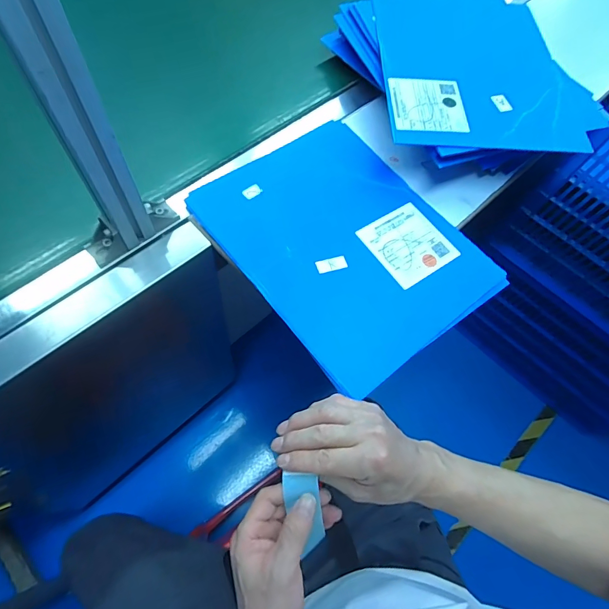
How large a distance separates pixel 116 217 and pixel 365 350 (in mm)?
317

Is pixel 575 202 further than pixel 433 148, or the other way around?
pixel 575 202

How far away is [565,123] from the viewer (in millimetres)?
547

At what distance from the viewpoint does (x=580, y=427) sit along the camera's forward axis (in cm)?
128.3

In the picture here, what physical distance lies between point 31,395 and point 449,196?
0.967m

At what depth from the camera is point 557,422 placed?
52.39 inches

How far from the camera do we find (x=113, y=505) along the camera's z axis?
99.7 cm

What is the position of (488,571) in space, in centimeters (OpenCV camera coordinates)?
(29.1, 42.3, 61.7)

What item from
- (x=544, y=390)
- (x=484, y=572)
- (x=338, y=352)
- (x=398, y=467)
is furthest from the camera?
(x=544, y=390)

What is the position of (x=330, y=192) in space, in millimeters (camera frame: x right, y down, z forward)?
(34, -154, 525)

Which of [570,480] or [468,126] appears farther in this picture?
[570,480]

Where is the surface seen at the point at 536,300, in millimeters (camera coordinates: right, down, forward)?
(630, -11, 1074)

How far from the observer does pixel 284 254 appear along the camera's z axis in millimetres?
475

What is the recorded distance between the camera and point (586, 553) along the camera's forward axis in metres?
0.338

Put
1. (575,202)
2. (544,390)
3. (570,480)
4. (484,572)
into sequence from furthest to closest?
(570,480)
(544,390)
(575,202)
(484,572)

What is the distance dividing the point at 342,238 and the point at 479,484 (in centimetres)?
30.7

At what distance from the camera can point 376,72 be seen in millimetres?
585

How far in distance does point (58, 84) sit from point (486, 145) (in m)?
0.487

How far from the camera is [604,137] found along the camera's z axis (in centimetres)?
72.7

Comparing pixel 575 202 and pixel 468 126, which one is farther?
pixel 575 202

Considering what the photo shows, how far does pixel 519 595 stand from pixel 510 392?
0.904m

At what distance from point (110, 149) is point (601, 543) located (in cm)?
56.0

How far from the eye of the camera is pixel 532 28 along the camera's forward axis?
0.648m
